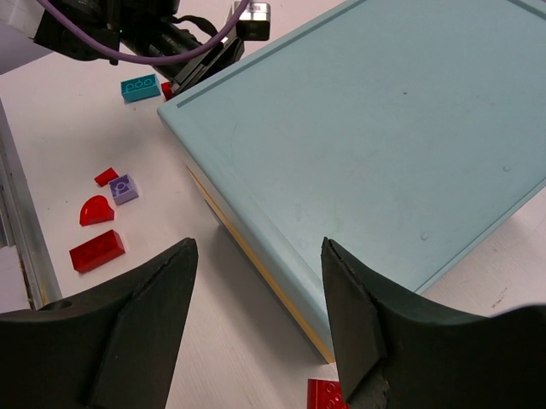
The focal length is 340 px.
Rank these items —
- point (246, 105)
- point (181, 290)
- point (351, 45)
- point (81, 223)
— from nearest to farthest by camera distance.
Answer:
1. point (181, 290)
2. point (246, 105)
3. point (351, 45)
4. point (81, 223)

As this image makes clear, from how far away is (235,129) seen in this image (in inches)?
10.04

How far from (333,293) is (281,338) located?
0.31 m

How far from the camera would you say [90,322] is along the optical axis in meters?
0.06

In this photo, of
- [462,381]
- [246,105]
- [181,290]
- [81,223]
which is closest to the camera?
[462,381]

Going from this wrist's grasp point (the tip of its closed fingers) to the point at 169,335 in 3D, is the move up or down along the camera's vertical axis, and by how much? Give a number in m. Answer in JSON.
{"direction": "down", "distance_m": 0.026}

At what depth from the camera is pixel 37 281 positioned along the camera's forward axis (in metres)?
0.47

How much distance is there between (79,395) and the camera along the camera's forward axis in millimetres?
65

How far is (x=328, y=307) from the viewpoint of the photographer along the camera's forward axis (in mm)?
134

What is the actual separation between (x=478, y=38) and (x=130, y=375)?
34.2 cm

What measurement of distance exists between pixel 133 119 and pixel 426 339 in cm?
61.8

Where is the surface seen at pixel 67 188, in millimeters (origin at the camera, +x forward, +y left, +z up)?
(526, 327, 33)

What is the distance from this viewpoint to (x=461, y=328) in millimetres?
43

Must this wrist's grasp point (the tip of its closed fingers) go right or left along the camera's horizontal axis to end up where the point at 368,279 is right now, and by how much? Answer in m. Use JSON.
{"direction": "right", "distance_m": 0.034}

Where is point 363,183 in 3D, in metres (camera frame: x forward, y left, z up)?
(0.227, -0.061, 0.018)

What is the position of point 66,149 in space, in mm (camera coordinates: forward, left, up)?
(562, 350, 102)

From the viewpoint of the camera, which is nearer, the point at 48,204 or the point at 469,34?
the point at 469,34

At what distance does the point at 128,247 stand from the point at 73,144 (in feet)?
0.76

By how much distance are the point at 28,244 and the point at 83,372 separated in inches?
21.53

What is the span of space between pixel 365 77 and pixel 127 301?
0.25m

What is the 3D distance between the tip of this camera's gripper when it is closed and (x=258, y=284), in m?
0.30

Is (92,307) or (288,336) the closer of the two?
(92,307)

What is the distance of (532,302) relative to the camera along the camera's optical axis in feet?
1.31

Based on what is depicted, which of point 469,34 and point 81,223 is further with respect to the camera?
point 81,223

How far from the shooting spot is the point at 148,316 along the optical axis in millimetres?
94

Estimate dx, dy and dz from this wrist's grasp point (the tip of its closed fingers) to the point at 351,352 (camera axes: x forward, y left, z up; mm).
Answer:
(-52, -29, -25)

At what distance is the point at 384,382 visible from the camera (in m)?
0.07
